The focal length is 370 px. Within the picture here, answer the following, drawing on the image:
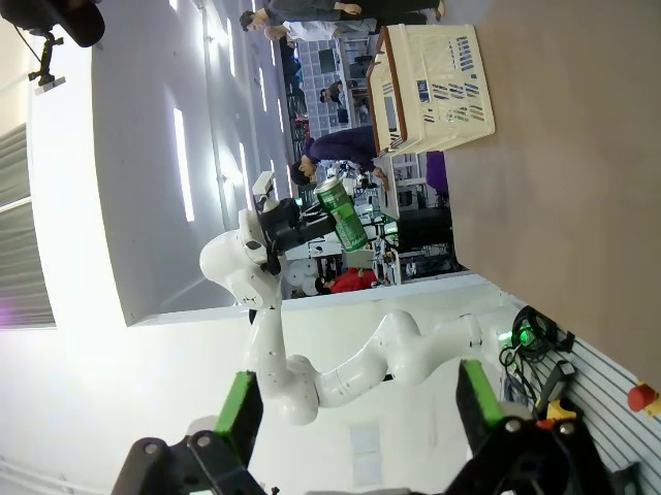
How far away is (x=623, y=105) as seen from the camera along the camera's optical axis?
315 mm

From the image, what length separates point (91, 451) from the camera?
2224mm

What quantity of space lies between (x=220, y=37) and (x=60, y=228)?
12.150 feet

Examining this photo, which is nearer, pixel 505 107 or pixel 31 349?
pixel 505 107

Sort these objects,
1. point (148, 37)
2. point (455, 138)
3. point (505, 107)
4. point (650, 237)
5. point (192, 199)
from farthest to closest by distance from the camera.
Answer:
point (192, 199) → point (148, 37) → point (455, 138) → point (505, 107) → point (650, 237)

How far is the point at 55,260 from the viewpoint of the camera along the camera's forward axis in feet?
6.440

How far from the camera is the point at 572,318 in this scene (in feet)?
1.652

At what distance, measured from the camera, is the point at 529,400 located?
0.839 metres

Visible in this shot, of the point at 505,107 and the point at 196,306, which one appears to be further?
the point at 196,306

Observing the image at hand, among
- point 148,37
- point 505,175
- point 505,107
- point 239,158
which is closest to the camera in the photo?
point 505,107

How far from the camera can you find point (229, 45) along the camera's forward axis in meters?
4.700

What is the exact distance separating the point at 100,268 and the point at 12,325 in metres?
1.258

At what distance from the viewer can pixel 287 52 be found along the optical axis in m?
6.448

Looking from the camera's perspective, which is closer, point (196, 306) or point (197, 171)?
point (196, 306)

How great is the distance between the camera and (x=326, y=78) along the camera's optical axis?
632.8cm

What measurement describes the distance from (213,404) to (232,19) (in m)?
5.348

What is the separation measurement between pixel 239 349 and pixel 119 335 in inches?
31.66

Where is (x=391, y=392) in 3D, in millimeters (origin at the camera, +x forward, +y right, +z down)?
(1996, 362, 789)

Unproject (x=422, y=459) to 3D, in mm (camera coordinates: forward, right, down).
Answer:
(2084, 608, 1321)

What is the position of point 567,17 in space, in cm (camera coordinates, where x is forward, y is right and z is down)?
(36.0, 33.1, -32.9)

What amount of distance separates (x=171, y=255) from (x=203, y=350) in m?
1.085

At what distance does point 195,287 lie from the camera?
3164mm

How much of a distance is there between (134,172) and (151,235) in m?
0.474
